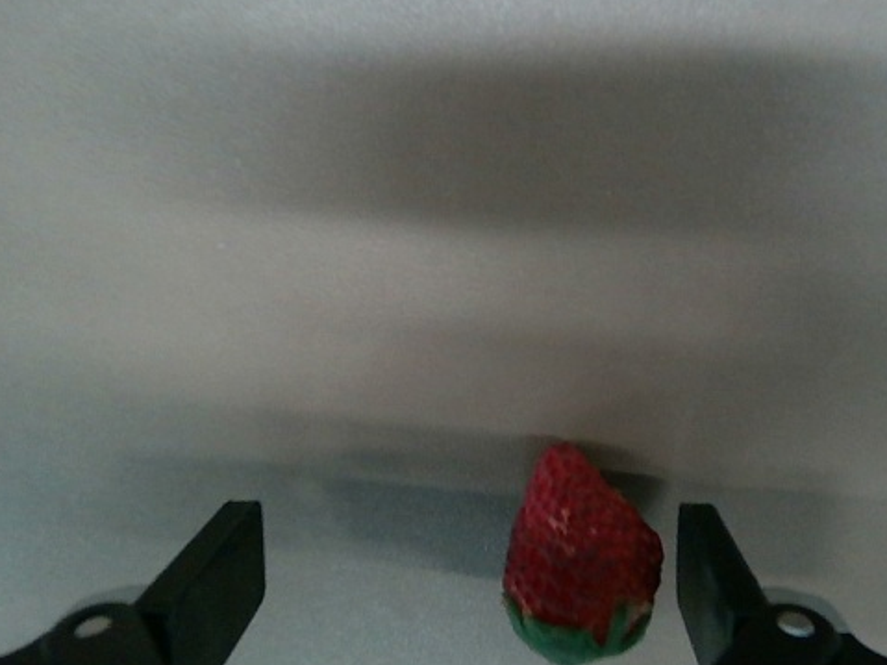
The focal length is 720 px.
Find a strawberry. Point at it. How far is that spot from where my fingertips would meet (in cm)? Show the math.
Where the fingertips would meet: at (471, 520), depth ≈ 16.4 cm
Strawberry: at (582, 556), depth ≈ 12.9 cm
Forward = object depth - fingertip depth = 12.9 - 16.4 = -3.5 cm
Right of the fingertips ≈ 2.2 cm
Down from the fingertips ≈ -0.7 cm
Straight-line distance = √(forward² + right² + down²) = √((-3.5)² + 2.2² + (-0.7)²) = 4.2 cm
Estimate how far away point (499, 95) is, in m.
0.124
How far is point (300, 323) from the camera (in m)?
0.140
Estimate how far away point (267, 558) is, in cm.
16.0
